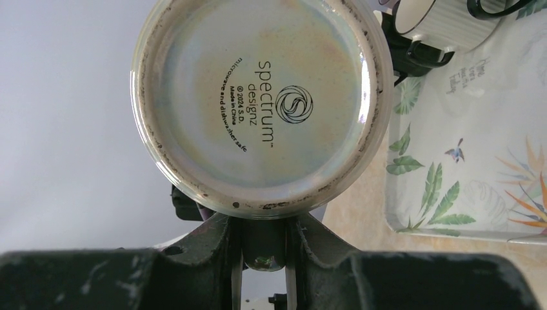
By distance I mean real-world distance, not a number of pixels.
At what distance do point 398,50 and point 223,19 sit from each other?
15.27 inches

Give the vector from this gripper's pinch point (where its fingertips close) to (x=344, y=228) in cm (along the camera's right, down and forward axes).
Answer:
(15.9, 13.6, 46.4)

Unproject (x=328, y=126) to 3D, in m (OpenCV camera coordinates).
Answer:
(0.018, -0.010, 0.092)

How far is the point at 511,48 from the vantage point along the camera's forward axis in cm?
31.7

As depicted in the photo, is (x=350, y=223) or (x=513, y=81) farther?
(x=350, y=223)

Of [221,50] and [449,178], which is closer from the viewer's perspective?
[221,50]

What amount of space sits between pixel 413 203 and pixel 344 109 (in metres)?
0.388

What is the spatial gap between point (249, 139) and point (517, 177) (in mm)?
322

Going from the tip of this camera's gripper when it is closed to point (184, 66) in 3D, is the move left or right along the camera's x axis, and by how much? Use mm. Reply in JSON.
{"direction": "left", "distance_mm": 25}

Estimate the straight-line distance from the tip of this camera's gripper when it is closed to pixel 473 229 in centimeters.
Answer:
29.4

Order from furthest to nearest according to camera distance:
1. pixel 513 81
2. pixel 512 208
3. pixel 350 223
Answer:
pixel 350 223 > pixel 513 81 > pixel 512 208

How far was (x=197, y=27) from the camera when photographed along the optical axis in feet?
0.282

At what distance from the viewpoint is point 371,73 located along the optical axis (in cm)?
8.8

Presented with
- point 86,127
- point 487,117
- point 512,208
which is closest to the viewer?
point 512,208

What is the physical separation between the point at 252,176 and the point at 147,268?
0.190ft

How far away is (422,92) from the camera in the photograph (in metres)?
0.450

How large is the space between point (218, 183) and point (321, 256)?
4.2 cm

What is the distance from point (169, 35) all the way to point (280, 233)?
7.9cm

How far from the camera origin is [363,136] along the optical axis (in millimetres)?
91

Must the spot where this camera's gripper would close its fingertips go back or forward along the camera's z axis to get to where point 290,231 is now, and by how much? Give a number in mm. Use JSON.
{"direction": "back", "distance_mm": 48}

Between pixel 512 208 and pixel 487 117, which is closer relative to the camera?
pixel 512 208

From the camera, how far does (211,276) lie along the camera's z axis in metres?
0.060

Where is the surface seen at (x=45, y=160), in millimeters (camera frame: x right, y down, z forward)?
(-527, 8, 636)

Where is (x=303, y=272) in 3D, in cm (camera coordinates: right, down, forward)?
(0.8, 3.0, 7.2)

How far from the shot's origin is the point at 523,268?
265mm

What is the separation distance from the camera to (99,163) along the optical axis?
0.662 m

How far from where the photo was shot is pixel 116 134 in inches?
25.88
